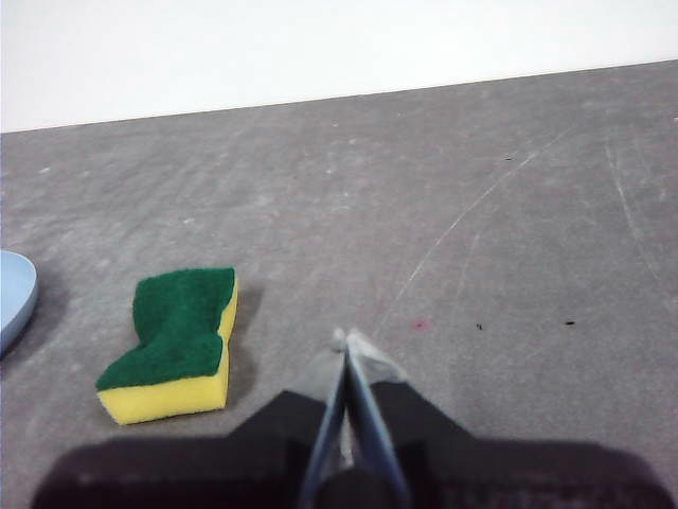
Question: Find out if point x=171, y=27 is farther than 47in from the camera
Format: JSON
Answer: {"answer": false}

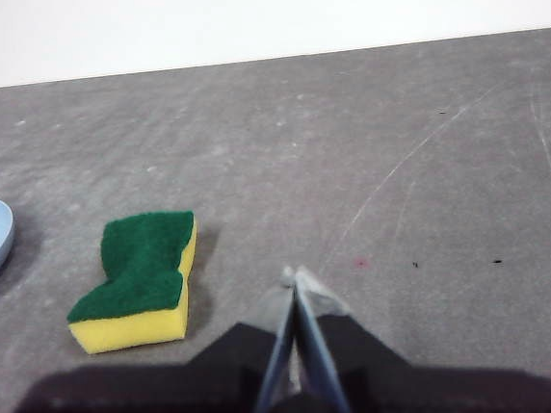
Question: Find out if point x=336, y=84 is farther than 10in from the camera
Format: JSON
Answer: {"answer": true}

